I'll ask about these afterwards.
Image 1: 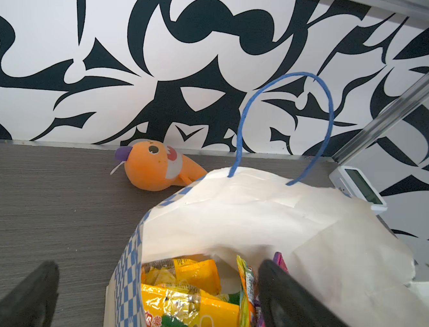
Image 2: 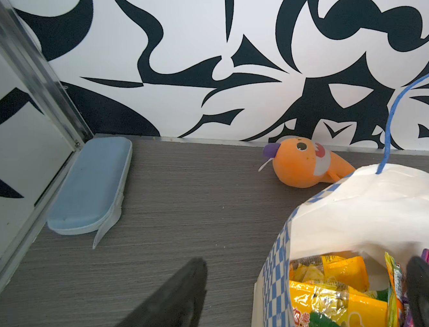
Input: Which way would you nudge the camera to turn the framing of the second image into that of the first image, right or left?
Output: right
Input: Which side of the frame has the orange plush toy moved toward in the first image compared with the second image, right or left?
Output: left
